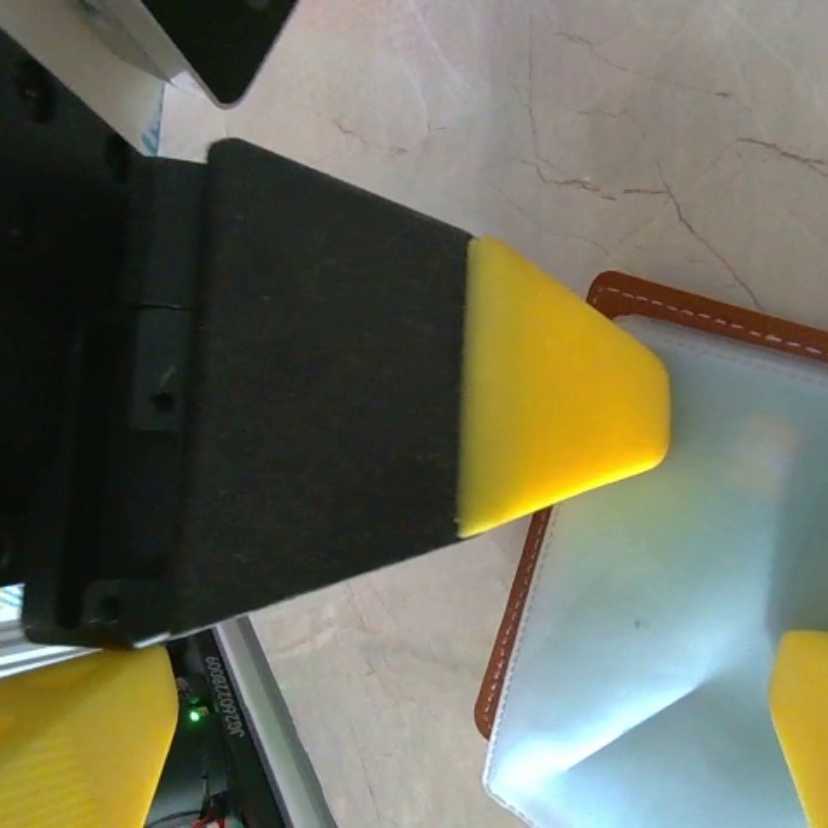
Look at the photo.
How much should the hand move in the plane normal to the approach direction to point right at the stitched brown cover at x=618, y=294? Right 2.8 cm, up 3.7 cm.
The stitched brown cover — depth? 12.5 cm.
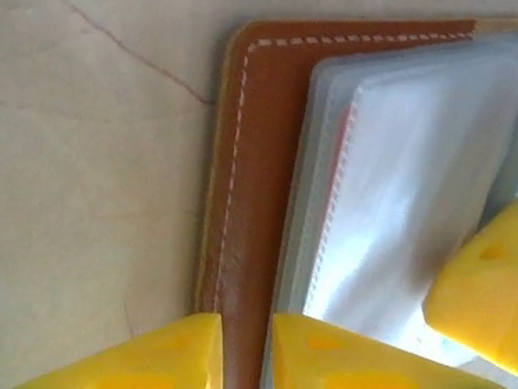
How much should the hand move in the plane normal to the approach direction to point right at the brown leather wallet? Right 0.4 cm, up 4.6 cm.
The brown leather wallet — depth? 8.3 cm.
